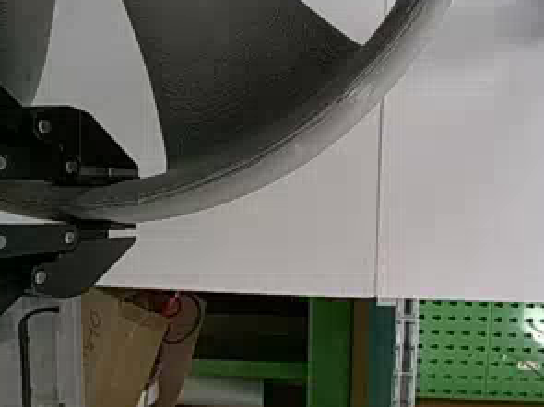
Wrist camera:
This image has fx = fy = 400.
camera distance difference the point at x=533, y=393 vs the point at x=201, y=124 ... 43.3 in
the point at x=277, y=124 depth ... 4.9 in
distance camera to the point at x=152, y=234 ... 16.6 in
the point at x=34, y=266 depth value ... 4.5 in
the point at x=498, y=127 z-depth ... 14.8 in
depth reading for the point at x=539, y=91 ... 14.5 in
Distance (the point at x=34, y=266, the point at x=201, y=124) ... 2.8 in
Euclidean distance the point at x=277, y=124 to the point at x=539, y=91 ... 14.4 in
